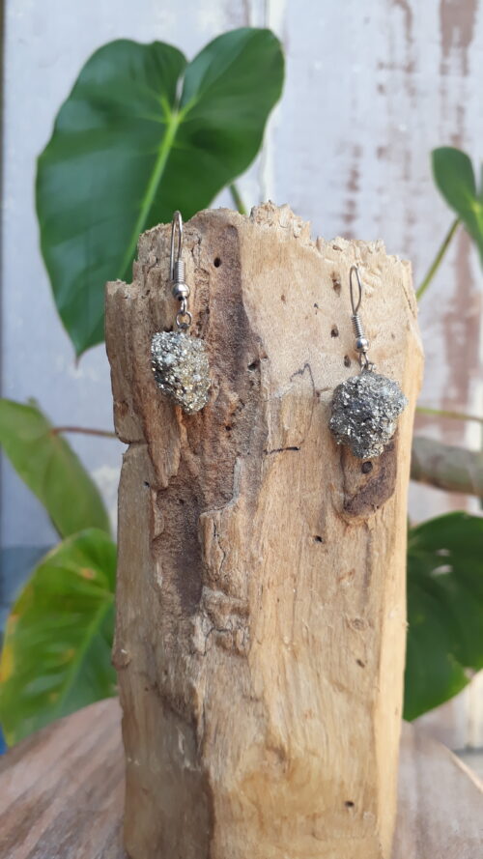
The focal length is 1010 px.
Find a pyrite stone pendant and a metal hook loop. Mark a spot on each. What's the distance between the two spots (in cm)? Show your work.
Pyrite stone pendant: at (366, 413), depth ≈ 22.4 cm
Metal hook loop: at (180, 237), depth ≈ 23.3 cm
Gap in the image plane ≈ 5.9 cm
Depth gap = 23.3 - 22.4 = 0.9 cm
Total distance = sqrt(gap in the image plane^2 + depth gap^2) = sqrt(5.9^2 + 0.9^2) = 6.0 cm
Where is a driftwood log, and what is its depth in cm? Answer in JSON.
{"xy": [261, 552], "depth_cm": 23.2}
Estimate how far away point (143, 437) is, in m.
0.242
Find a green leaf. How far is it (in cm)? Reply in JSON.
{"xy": [144, 156], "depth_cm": 33.6}
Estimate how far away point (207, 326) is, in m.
0.235
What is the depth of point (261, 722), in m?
0.229
